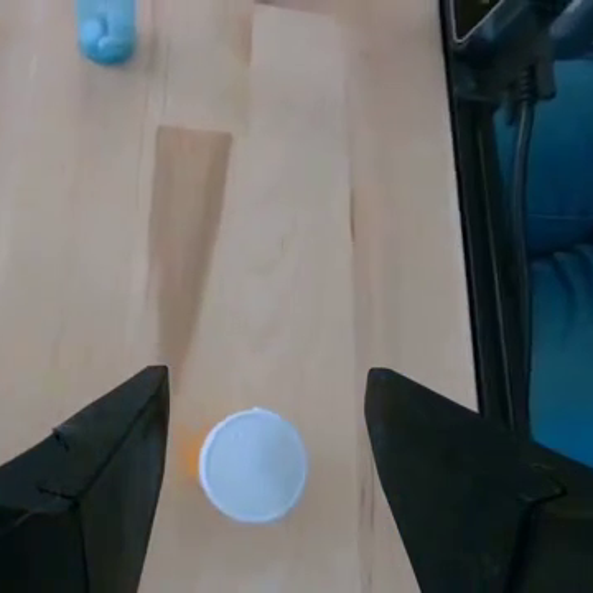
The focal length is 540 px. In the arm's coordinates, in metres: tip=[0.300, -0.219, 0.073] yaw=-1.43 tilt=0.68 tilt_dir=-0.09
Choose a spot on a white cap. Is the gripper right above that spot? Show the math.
White cap: at (252, 466)
Spot straight below the gripper: (251, 407)
Gap right in the image ≈ 0.000 m
Gap up in the image ≈ -0.014 m
Image right, in the arm's axes = (cos(yaw), sin(yaw)) = (cos(-1.43), sin(-1.43)) = (0.140, -0.990)
Image up, in the arm's axes = (-sin(yaw), cos(yaw)) = (0.990, 0.140)
Move = gap right * image right + gap up * image up = 0.000 * (0.140, -0.990) + (-0.014) * (0.990, 0.140) = (-0.014, -0.002) m
New position = tip + move = (0.300, -0.219) + (-0.014, -0.002) = (0.286, -0.221) m
Distance to move = sqrt((-0.014)^2 + (-0.002)^2) = 0.014 m
Lined up (within 0.02 m)? 0.014 < 0.02, so yes
